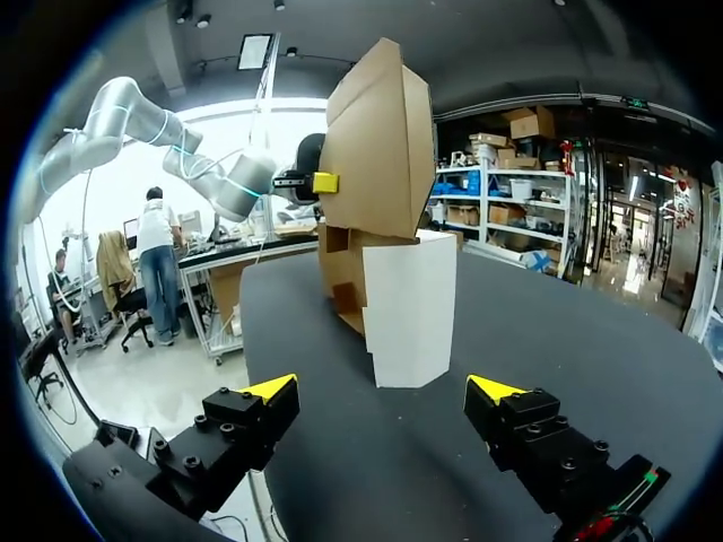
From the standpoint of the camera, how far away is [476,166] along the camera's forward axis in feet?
8.828

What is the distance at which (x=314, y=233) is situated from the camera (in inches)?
59.18

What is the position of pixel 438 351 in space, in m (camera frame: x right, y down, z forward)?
(0.057, 0.059, 0.215)

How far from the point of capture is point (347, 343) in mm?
292

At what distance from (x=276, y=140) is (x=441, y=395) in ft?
11.351

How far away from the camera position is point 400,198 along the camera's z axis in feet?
0.517

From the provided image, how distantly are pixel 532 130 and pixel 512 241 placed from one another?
59.80 inches

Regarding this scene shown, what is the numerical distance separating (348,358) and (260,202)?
147.2cm

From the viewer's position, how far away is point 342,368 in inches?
9.70

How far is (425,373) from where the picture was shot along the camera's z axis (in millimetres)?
215

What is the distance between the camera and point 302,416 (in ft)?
0.593

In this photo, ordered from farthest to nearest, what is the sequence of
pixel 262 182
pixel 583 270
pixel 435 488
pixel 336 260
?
pixel 583 270 → pixel 262 182 → pixel 336 260 → pixel 435 488

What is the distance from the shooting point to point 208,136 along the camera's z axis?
201.1 centimetres

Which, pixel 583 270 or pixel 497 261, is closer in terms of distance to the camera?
pixel 497 261

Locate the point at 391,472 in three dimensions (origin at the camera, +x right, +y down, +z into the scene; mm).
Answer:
(9, 129, 131)

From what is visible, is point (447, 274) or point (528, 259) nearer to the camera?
point (447, 274)

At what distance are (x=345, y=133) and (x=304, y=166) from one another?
12.5 cm

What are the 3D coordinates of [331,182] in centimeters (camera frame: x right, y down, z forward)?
(-5.6, -12.7, 25.8)

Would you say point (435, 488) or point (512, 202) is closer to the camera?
point (435, 488)

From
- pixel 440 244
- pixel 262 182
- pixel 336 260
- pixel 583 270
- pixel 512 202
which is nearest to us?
pixel 440 244

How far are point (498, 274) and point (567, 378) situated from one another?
15.48 inches

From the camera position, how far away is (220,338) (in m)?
1.439

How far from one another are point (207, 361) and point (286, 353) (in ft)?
5.232
